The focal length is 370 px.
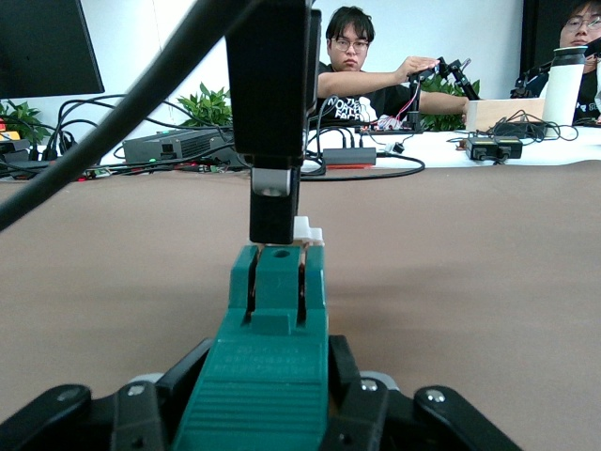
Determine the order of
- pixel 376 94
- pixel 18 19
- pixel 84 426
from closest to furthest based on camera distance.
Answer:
pixel 84 426 < pixel 18 19 < pixel 376 94

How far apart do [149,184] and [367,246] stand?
0.40 meters

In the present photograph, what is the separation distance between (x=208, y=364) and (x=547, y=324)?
0.18m

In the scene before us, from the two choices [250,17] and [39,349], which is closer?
[250,17]

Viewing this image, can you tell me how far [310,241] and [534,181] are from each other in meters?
0.43

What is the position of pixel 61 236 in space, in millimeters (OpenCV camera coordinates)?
(-240, 7, 359)

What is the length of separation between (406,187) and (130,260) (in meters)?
0.34

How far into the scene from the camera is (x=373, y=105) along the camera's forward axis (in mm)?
1890

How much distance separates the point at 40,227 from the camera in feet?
1.27

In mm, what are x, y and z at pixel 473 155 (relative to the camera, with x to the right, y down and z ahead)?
(326, -142, 693)

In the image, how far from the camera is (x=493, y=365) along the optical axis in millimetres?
167

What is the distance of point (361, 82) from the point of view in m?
1.46

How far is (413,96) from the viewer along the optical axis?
122.2cm

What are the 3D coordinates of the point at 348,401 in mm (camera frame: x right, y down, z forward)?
(13, 50, 105)

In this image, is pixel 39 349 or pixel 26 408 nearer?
pixel 26 408

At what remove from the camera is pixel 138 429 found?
3.50 inches

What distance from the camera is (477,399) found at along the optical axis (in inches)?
5.85

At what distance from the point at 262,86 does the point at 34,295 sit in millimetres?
231

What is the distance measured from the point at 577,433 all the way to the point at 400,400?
75mm

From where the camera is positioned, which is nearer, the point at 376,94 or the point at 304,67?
the point at 304,67

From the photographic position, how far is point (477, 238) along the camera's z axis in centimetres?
31.0

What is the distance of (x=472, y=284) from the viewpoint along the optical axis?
0.777 ft

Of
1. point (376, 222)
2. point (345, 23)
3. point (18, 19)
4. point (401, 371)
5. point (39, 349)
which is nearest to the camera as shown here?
point (401, 371)
